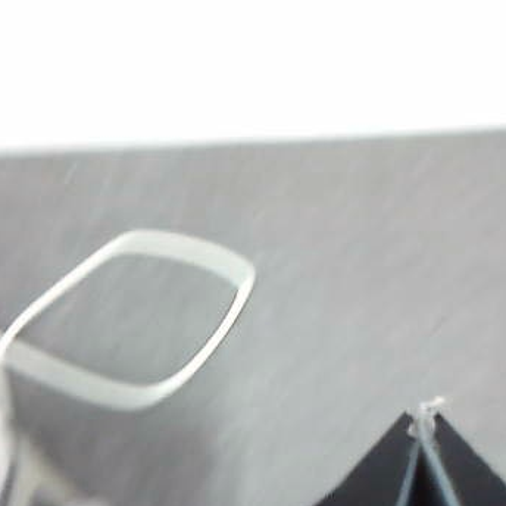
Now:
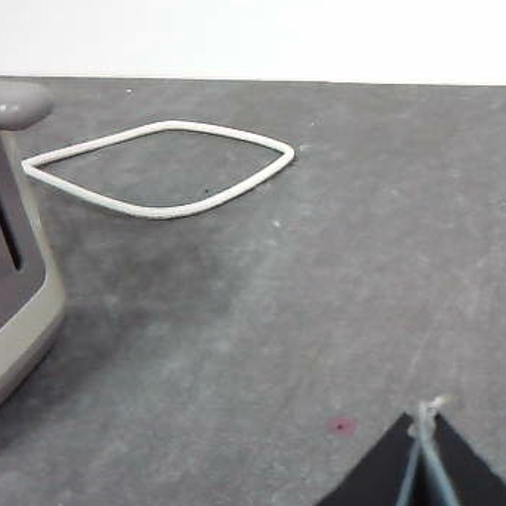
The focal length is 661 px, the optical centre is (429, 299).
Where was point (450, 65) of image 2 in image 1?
[377, 112]
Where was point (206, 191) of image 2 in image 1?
[187, 343]
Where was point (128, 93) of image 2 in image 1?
[70, 178]
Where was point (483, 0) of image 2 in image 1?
[403, 59]
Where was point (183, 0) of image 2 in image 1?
[103, 76]
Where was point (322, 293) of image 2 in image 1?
[308, 474]
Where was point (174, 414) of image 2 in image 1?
out of view
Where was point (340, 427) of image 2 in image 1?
out of view
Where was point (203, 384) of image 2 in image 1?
out of view
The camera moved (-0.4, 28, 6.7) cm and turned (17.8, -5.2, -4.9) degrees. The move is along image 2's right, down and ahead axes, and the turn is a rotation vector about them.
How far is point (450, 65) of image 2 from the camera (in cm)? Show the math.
Same point in image 1: (377, 112)
Lens distortion: small
With the camera's turn undone = (377, 112) rotated by (-17.8, 5.2, 4.9) degrees = (445, 321)
Shift in y = 321 - 65 = 256 px
Pixels from centre = 321 - 299 = 22 px
Depth = (focal length × move down - pixels from centre × move ahead) / shift = (661 × 28 - 22 × 6.7) / 256 = (18508 - 147.4) / 256 = 18360.6 / 256 = 71.7 cm
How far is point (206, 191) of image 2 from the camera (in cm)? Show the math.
Same point in image 1: (187, 343)
Lens distortion: small
With the camera's turn undone = (187, 343) rotated by (-17.8, 5.2, 4.9) degrees = (228, 536)
Shift in y = 536 - 191 = 345 px
Pixels from centre = 536 - 299 = 237 px
Depth = (focal length × move down - pixels from centre × move ahead) / shift = (661 × 28 - 237 × 6.7) / 345 = (18508 - 1587.9) / 345 = 16920.1 / 345 = 49.0 cm
